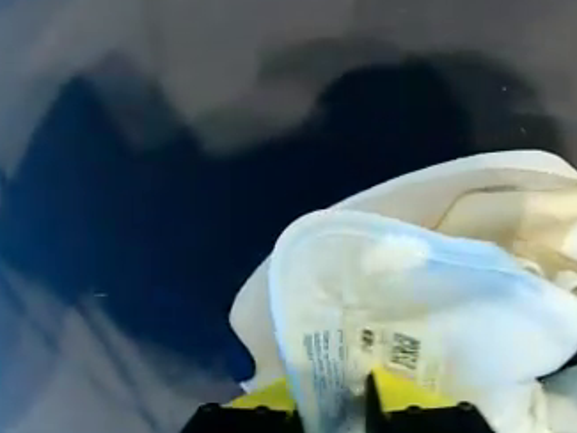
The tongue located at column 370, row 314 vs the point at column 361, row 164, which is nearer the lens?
the tongue located at column 370, row 314
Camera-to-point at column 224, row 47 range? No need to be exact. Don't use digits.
fifteen centimetres
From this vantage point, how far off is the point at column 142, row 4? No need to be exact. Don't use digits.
fifteen centimetres
